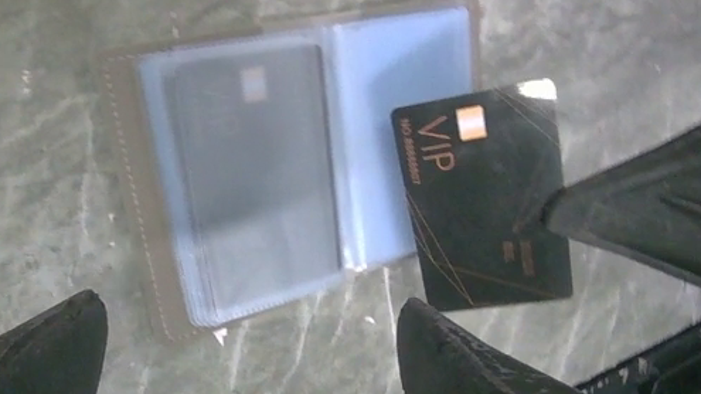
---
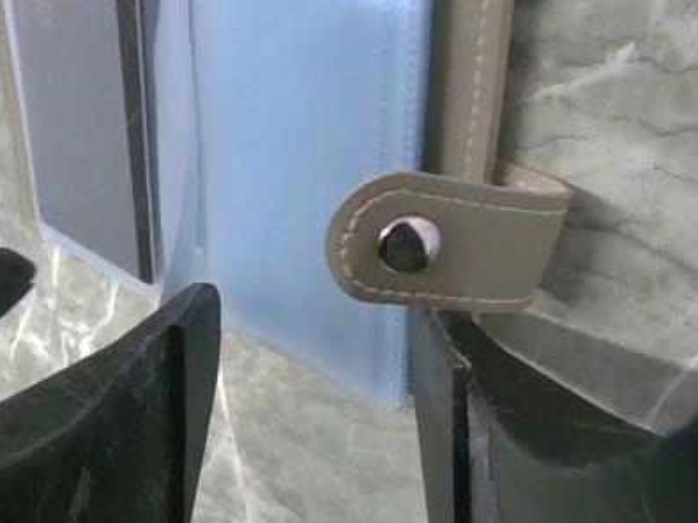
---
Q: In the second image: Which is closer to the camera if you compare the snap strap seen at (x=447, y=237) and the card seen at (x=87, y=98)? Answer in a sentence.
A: The snap strap is closer to the camera.
